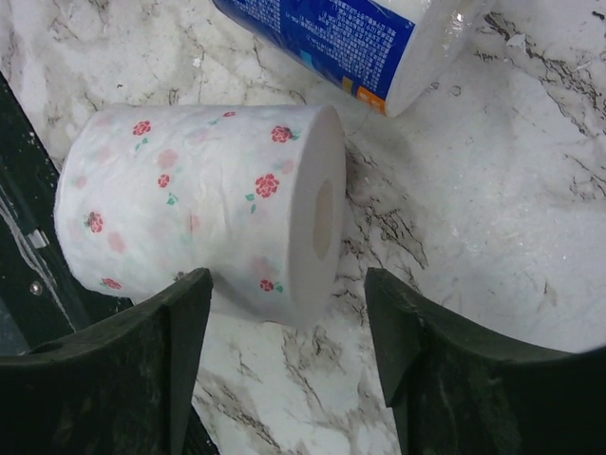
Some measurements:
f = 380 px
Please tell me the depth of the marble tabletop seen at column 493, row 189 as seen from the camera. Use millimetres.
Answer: 206
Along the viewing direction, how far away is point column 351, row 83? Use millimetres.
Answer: 157
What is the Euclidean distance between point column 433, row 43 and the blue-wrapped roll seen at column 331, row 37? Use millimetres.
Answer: 41
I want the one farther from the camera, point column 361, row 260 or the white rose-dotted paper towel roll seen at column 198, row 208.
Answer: point column 361, row 260
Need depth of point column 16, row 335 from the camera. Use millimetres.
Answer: 336
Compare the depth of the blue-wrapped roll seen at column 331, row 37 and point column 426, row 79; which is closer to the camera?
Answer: blue-wrapped roll seen at column 331, row 37
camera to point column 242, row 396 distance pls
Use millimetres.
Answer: 272
